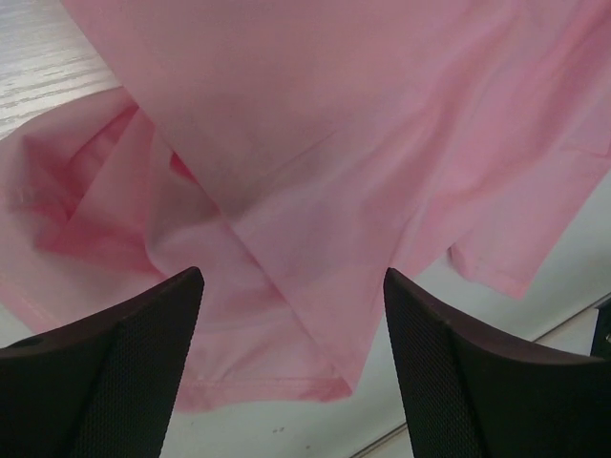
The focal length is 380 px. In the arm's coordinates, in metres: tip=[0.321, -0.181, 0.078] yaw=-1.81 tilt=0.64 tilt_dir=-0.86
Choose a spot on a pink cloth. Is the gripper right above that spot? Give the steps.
Pink cloth: at (334, 143)
Spot straight below the gripper: (247, 222)
Error right in the picture: about 0.050 m
Error up in the picture: about 0.040 m
Picture right, in the arm's axes = (cos(yaw), sin(yaw)) = (cos(-1.81), sin(-1.81)) = (-0.237, -0.972)
Picture up, in the arm's axes = (-sin(yaw), cos(yaw)) = (0.972, -0.237)
Move = error right * picture right + error up * picture up = 0.050 * (-0.237, -0.972) + 0.040 * (0.972, -0.237) = (0.027, -0.058) m
New position = tip + move = (0.321, -0.181) + (0.027, -0.058) = (0.348, -0.239) m
Length of the move = sqrt(0.027^2 + (-0.058)^2) = 0.064 m
Lined up (within 0.02 m)? 0.064 >= 0.02, so no
